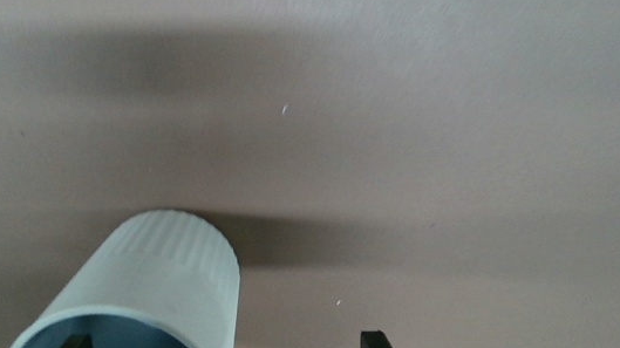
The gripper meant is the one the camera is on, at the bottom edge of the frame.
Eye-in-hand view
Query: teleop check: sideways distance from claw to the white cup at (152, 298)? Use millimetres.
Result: left: 26 mm
